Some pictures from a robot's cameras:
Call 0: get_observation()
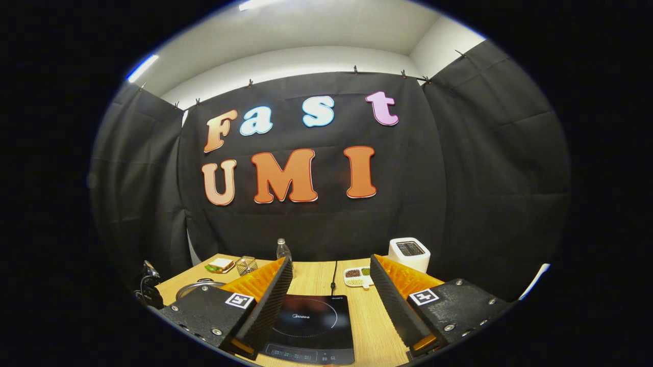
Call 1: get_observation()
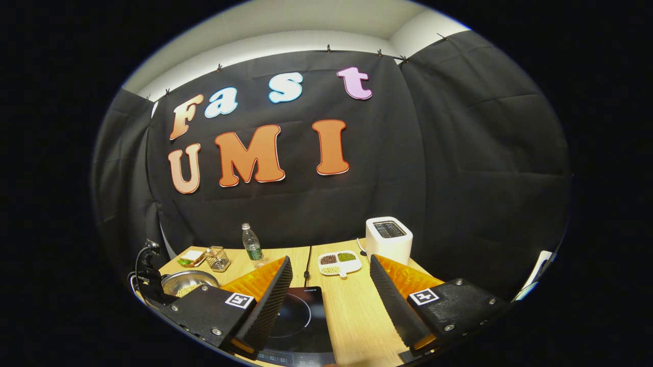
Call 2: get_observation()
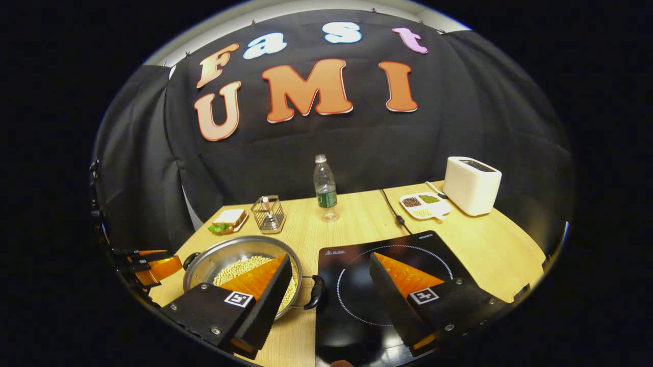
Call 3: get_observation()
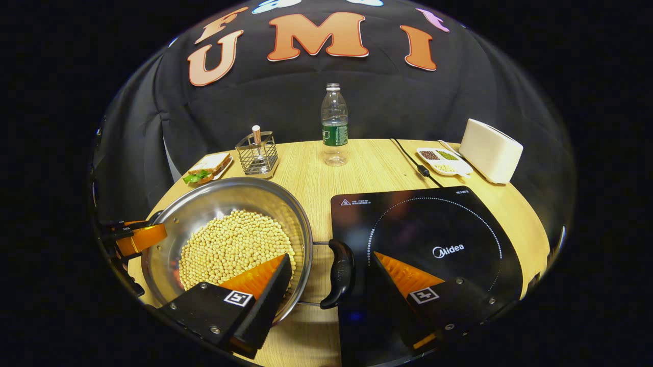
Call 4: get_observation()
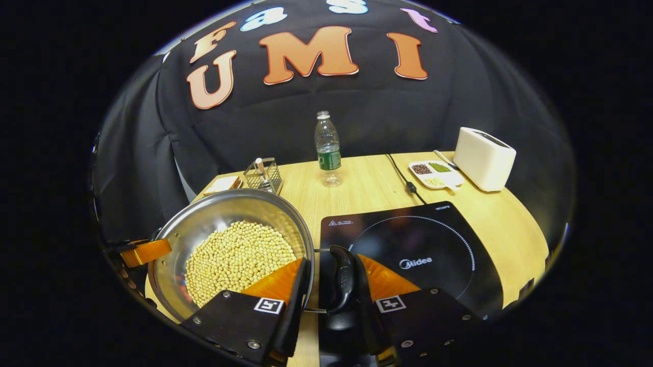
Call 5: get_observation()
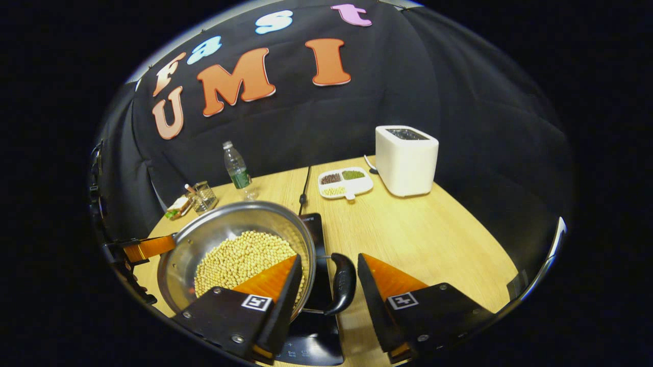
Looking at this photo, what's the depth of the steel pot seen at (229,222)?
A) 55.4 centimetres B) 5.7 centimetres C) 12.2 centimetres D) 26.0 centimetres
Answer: D) 26.0 centimetres
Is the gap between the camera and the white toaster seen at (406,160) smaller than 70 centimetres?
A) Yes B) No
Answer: A) Yes
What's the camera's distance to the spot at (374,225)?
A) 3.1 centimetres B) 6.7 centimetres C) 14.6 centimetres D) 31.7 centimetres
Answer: D) 31.7 centimetres
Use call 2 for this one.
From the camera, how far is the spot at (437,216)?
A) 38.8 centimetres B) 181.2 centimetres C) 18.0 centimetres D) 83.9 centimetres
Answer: A) 38.8 centimetres
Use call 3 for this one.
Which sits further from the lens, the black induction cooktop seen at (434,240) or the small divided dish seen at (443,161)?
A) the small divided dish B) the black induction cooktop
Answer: A) the small divided dish
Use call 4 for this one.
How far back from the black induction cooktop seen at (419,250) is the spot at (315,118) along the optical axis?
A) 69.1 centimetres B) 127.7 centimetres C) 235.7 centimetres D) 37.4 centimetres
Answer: D) 37.4 centimetres
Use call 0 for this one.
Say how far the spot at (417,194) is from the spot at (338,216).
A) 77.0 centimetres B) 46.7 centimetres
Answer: B) 46.7 centimetres
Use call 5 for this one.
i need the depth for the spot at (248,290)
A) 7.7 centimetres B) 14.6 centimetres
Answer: A) 7.7 centimetres
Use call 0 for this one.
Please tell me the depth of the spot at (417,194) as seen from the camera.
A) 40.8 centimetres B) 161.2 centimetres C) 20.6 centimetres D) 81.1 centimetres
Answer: D) 81.1 centimetres
